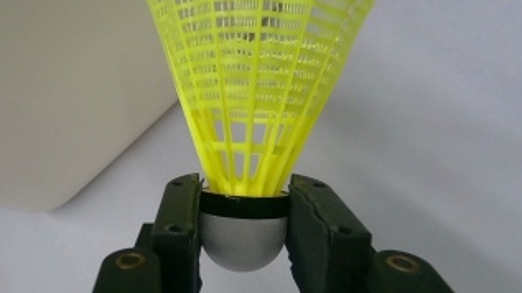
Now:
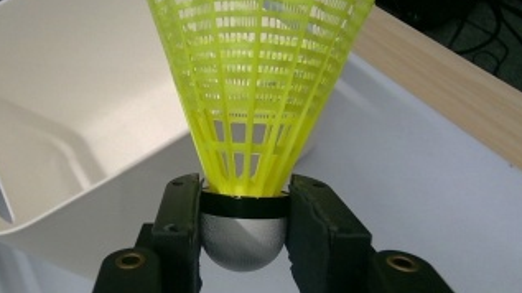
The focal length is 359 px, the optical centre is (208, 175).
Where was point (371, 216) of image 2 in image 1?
[424, 47]
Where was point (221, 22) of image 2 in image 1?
moved
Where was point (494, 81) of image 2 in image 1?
out of view
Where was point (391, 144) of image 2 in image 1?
out of view
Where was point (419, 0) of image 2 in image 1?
out of view
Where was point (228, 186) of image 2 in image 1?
moved
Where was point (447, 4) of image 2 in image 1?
out of view
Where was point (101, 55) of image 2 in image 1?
out of view
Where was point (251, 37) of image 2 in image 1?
moved
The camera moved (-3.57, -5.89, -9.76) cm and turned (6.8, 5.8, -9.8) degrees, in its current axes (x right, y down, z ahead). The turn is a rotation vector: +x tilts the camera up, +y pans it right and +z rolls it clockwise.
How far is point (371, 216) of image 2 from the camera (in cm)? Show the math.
Match in image 1: (424, 47)
Lens distortion: small
With the camera's turn undone = (424, 47) rotated by (-6.8, -5.8, 9.8) degrees = (386, 131)
Shift in y = 131 - 216 = -85 px
Pixels from centre = 131 - 175 = -44 px
Depth = (focal length × move down - pixels from centre × move ahead) / shift = (359 × (-5.89) - (-44) × (-9.76)) / (-85) = (-2114.51 - 429.44) / (-85) = -2543.95 / (-85) = 29.9 cm
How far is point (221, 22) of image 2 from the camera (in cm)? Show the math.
Match in image 1: it moved, so can't triangulate
Estimated depth ≈ 7.8 cm
